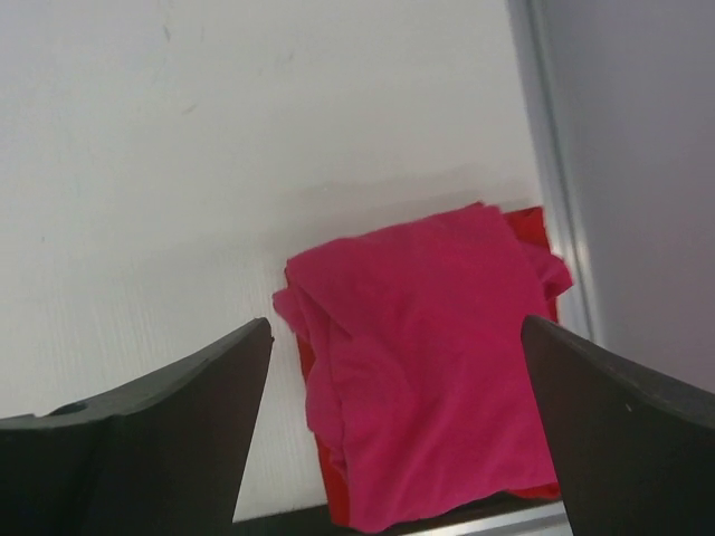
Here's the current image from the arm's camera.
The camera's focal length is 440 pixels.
Query: Distance of the metal frame rail at (547,168) from camera < 20 centimetres? Write 1 for yes and 0 for no.
Result: 0
Query: From the camera, how far is the surface at (634,459)?
Result: Roughly 8.1 centimetres.
Query: Is the magenta shirt at (430,369) farther from the camera than the surface at (356,17)? Write 1 for yes and 0 for no.
Result: 0
Query: The surface at (183,269) is less than 30 centimetres from camera, true? Write 1 for yes and 0 for no.
Result: 0
